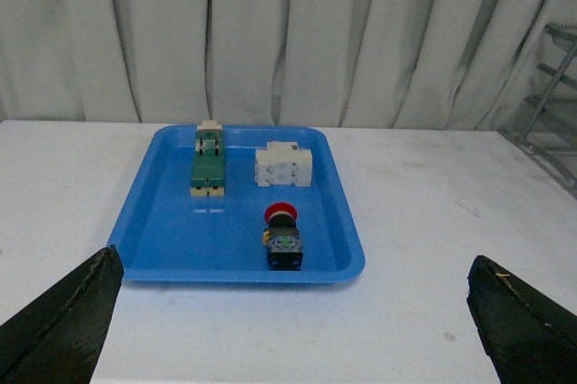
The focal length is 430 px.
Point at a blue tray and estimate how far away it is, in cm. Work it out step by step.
Location: (171, 236)
Edge pixels: (125, 202), (347, 206)
Span in the image = √((347 − 125)² + (206 − 202)²) = 222 px
Physical span ≈ 25.7 cm
Distance from the camera = focal length × physical span / span in the image = 430 × 25.7 / 222 = 49.8 cm
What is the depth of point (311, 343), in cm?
37.7
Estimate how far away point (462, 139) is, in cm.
72.1
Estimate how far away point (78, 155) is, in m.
0.646
